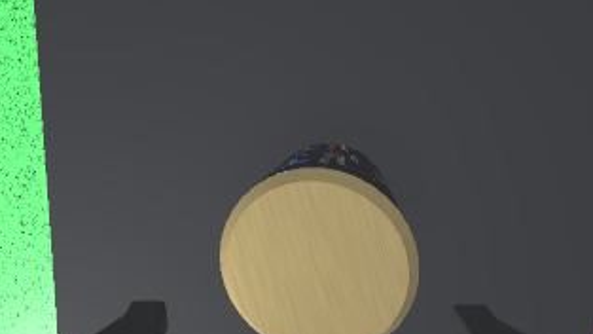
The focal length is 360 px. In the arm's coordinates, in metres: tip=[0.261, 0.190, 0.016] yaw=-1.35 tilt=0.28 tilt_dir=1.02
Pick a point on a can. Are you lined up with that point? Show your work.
Can: pixel (321, 255)
Spot straight below the gripper: (316, 268)
Error right in the picture: about 0.001 m
Error up in the picture: about 0.006 m
Picture right, in the arm's axes = (cos(yaw), sin(yaw)) = (cos(-1.35), sin(-1.35)) = (0.219, -0.976)
Picture up, in the arm's axes = (-sin(yaw), cos(yaw)) = (0.976, 0.219)
Move = error right * picture right + error up * picture up = 0.001 * (0.219, -0.976) + 0.006 * (0.976, 0.219) = (0.006, 0.000) m
New position = tip + move = (0.261, 0.190) + (0.006, 0.000) = (0.267, 0.190) m
Distance to move = sqrt(0.006^2 + 0.000^2) = 0.006 m
Lined up (within 0.02 m)? 0.006 < 0.02, so yes
